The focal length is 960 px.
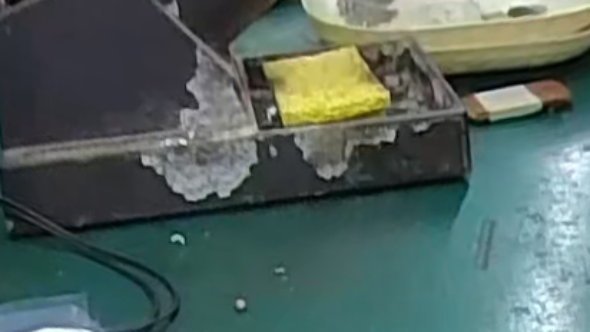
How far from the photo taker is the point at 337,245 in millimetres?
311

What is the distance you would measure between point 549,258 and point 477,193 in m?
0.043

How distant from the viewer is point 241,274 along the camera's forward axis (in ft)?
0.970

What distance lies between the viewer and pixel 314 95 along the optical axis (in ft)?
1.118

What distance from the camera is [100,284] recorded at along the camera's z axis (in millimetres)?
294

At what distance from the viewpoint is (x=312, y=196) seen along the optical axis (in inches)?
13.04

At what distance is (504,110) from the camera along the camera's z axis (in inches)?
15.08

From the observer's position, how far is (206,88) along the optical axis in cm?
32.2

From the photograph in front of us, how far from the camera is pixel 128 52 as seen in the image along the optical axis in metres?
0.316

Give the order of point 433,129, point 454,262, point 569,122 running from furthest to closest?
point 569,122 → point 433,129 → point 454,262

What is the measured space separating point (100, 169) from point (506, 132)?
0.158m

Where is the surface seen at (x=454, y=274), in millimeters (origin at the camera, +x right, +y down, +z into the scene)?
(49, 33, 290)

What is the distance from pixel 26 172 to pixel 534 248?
0.165m

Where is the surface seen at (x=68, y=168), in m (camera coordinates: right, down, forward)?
(-0.074, 0.001, 0.317)

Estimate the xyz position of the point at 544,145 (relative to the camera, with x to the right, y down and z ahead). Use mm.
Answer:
(95, -8, 360)

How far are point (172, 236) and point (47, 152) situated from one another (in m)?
0.051

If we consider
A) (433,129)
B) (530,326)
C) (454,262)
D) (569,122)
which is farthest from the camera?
(569,122)

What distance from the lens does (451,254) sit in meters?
0.301

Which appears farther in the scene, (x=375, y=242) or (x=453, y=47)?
(x=453, y=47)

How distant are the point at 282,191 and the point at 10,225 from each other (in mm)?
91

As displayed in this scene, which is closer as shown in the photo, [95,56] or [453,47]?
[95,56]

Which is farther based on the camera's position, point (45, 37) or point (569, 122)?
point (569, 122)

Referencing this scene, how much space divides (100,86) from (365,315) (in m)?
0.117
